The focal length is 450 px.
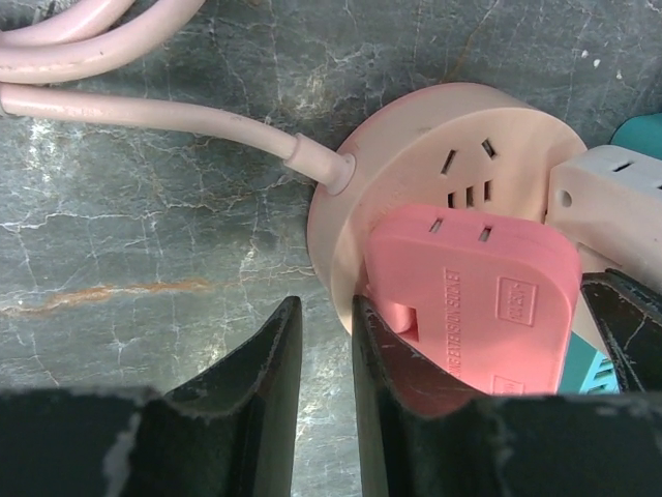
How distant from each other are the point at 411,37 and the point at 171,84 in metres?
0.073

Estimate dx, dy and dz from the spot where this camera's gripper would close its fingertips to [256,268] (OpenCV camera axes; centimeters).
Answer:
(-2.6, -1.2, 1.6)

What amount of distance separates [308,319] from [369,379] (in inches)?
3.97

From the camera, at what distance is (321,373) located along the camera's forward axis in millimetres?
207

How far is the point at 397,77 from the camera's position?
142 mm

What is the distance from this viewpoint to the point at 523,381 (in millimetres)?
124

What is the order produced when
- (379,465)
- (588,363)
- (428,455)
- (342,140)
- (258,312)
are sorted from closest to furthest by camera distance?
1. (428,455)
2. (379,465)
3. (342,140)
4. (258,312)
5. (588,363)

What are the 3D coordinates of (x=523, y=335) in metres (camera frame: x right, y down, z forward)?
(0.051, 0.023, 0.117)

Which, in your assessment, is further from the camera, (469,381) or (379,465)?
(469,381)

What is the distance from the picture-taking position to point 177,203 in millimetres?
143

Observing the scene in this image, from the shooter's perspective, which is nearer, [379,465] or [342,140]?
[379,465]

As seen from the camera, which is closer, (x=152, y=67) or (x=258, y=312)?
(x=152, y=67)

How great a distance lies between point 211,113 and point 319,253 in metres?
0.055

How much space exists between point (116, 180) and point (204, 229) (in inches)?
1.22

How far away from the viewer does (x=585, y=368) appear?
0.219 meters

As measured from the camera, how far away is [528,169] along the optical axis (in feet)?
0.462

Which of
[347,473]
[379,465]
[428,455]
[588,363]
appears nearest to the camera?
[428,455]

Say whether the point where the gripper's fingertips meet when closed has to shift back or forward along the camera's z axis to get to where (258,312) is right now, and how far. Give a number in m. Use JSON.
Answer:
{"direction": "forward", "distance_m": 0.027}

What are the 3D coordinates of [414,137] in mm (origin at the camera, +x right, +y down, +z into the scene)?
(23, -31, 125)

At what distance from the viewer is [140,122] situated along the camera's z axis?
0.359ft

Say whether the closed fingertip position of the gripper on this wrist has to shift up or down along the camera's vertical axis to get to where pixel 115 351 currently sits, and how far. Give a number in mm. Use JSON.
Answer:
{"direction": "down", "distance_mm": 20}

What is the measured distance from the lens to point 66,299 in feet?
0.492

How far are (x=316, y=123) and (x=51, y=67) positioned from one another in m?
0.073

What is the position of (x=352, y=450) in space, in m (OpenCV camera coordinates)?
(0.012, 0.113, 0.249)

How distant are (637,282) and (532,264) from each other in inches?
1.38

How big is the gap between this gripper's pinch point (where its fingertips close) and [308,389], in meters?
0.078

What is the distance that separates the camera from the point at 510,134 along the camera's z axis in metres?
0.132
